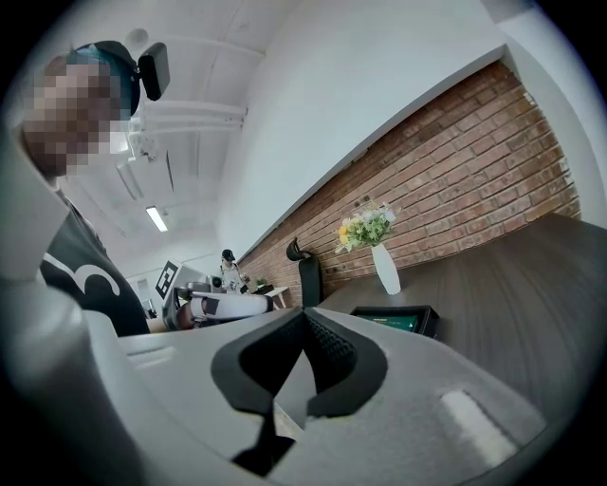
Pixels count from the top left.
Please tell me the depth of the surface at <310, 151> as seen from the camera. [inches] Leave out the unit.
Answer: 31.8
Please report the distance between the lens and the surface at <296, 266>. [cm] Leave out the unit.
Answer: 146.1
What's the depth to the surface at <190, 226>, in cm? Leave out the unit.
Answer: 354.9
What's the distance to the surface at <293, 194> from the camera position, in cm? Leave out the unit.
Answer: 102.5
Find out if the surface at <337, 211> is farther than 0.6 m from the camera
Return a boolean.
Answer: true
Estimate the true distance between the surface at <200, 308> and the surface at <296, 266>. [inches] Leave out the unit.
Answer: 52.5
